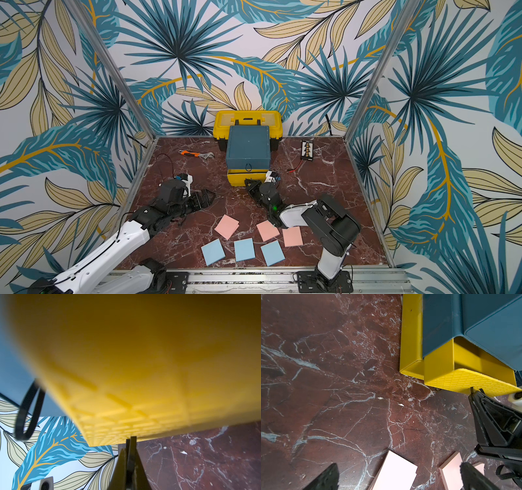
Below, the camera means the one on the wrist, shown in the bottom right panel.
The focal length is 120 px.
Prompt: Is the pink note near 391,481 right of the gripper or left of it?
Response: left

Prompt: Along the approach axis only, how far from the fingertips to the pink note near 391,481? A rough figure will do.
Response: 3 in

